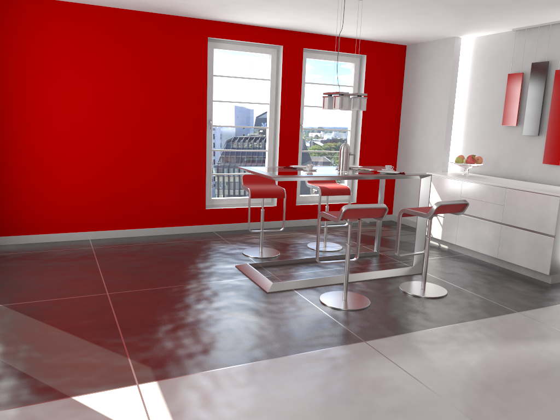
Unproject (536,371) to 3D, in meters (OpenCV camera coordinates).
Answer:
(1.58, 0.99, 2.98)

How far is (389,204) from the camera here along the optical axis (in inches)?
293

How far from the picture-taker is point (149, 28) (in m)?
5.53

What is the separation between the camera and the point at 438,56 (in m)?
6.50

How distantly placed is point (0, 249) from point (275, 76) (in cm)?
383

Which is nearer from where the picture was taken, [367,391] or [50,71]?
[367,391]

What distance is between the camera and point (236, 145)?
6.36 metres

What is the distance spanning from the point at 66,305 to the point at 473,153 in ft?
16.7

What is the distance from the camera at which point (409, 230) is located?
269 inches

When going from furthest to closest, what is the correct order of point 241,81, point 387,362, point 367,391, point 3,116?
point 241,81
point 3,116
point 387,362
point 367,391

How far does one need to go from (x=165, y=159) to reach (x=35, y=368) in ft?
11.3

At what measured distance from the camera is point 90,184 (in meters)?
5.56

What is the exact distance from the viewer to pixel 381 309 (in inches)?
153

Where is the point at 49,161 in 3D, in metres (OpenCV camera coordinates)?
(-2.54, -0.54, 5.34)

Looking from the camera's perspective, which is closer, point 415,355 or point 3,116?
point 415,355

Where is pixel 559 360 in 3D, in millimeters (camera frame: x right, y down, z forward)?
(1814, 973, 3144)

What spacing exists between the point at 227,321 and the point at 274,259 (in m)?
1.68

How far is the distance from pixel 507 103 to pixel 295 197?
288 centimetres

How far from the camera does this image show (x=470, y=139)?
20.8 feet

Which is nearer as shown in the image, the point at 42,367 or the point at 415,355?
the point at 42,367

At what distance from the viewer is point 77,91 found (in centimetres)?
533

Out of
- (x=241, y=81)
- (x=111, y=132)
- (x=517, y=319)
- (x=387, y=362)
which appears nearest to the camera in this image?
(x=387, y=362)

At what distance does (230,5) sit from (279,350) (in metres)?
3.60
